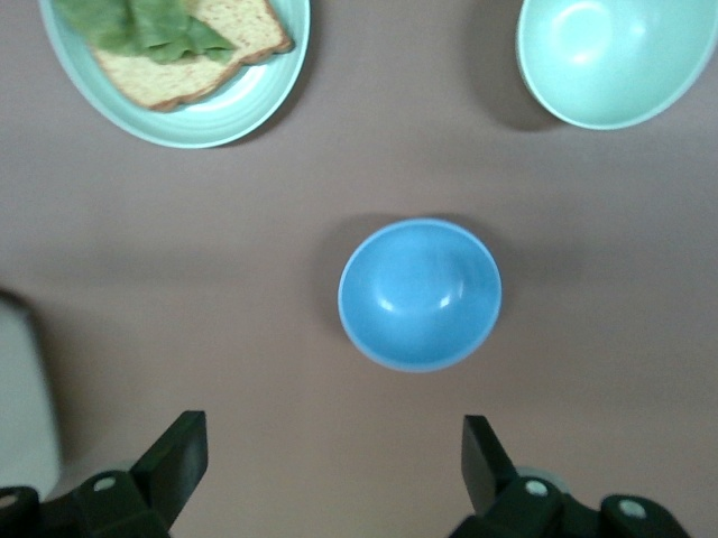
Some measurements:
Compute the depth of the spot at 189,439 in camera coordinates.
13.7 centimetres
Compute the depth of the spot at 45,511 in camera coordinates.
10.2 centimetres
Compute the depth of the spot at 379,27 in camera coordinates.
34.6 centimetres
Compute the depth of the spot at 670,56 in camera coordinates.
31.9 centimetres
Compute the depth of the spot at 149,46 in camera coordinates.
32.2 centimetres
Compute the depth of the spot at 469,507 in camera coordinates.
50.4 centimetres
